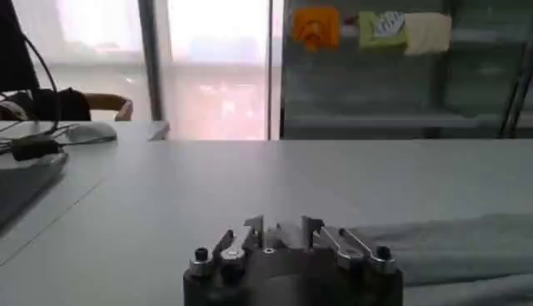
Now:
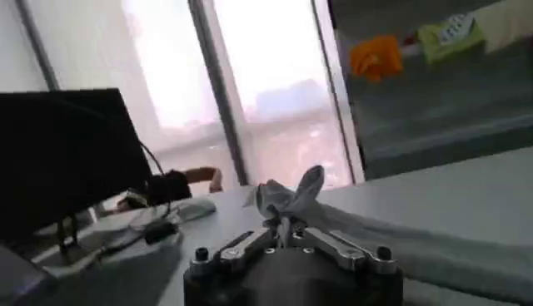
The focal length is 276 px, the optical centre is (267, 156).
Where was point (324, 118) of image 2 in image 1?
[255, 77]
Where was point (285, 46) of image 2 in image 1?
out of view
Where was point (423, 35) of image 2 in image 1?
[362, 20]
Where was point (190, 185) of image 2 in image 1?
[92, 111]
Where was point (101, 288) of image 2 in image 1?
out of view
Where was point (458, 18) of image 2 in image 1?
[393, 15]
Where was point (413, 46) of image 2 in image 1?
[351, 27]
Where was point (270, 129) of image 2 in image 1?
[197, 72]
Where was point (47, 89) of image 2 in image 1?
out of view
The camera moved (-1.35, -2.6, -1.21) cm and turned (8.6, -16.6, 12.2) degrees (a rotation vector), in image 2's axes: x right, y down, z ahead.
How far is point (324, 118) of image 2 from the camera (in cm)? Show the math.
Same point in image 1: (255, 77)
Lens distortion: small
With the camera's turn undone = (255, 77) rotated by (-8.6, 16.6, -12.2) degrees = (323, 115)
Parallax in y = 115 − 118 = -3 px, too small to triangulate
Depth by eye ≈ 170.4 cm
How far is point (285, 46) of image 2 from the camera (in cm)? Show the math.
Same point in image 1: out of view, so can't triangulate
Depth by eye ≈ 167.0 cm
